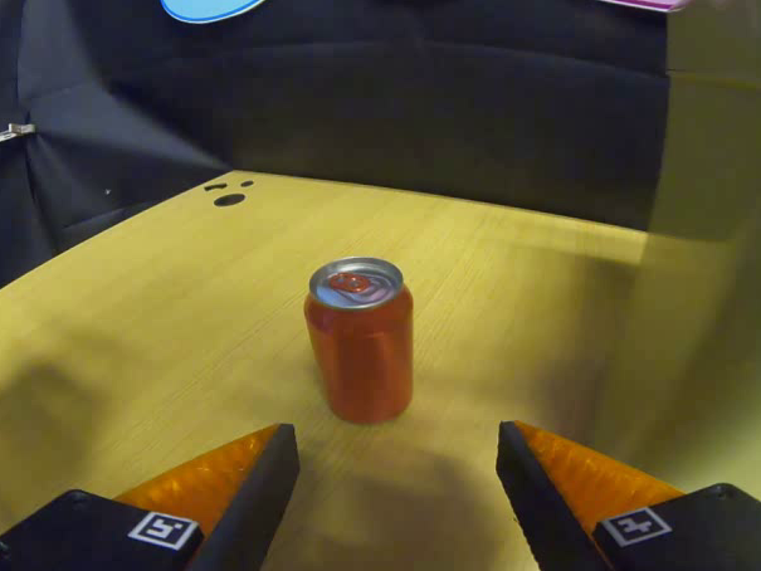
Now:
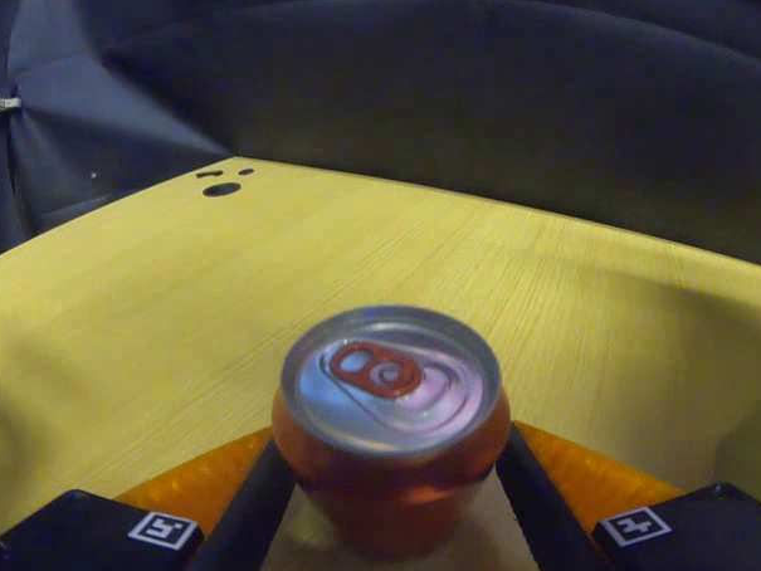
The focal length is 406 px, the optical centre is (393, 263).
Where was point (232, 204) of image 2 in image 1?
[238, 211]
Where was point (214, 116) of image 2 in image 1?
[214, 136]
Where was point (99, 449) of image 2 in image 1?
[171, 385]
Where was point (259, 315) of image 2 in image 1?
[276, 290]
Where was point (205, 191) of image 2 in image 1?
[215, 202]
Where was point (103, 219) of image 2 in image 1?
[127, 229]
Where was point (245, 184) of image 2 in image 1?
[248, 194]
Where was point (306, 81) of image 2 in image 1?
[293, 109]
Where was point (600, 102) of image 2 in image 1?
[521, 119]
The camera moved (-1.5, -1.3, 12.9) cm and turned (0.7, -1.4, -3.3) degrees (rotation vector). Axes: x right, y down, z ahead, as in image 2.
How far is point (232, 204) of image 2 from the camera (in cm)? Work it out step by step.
Same point in image 1: (238, 211)
Lens distortion: too large to triangulate
Depth ~ 49.2 cm
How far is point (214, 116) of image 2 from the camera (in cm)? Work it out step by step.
Same point in image 1: (214, 136)
Lens distortion: too large to triangulate
Depth ~ 58.7 cm
